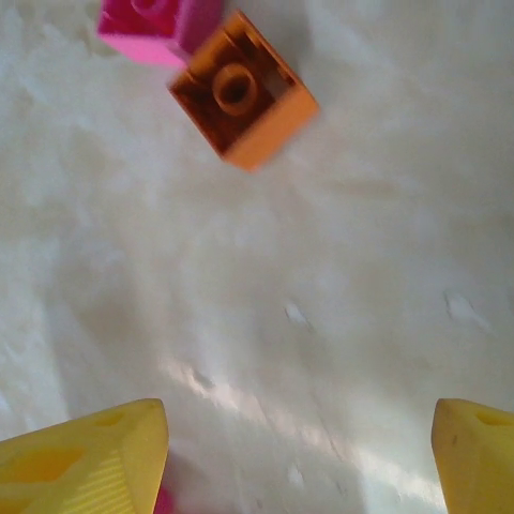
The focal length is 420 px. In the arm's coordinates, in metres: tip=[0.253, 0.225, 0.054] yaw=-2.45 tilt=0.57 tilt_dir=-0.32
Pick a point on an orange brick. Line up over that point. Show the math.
Orange brick: pixel (242, 92)
Spot straight below the gripper: (345, 373)
Error right in the picture ≈ -0.027 m
Error up in the picture ≈ 0.087 m
Picture right, in the arm's axes = (cos(yaw), sin(yaw)) = (cos(-2.45), sin(-2.45)) = (-0.770, -0.638)
Picture up, in the arm's axes = (-sin(yaw), cos(yaw)) = (0.638, -0.770)
Move = error right × picture right + error up × picture up = -0.027 × (-0.770, -0.638) + 0.087 × (0.638, -0.770) = (0.076, -0.050) m
Goal = tip + move = (0.253, 0.225) + (0.076, -0.050) = (0.329, 0.175) m
Length of the move = √(0.076² + (-0.050)²) = 0.091 m
Lined up before the move (within 0.02 m)? 0.091 ≥ 0.02, so no
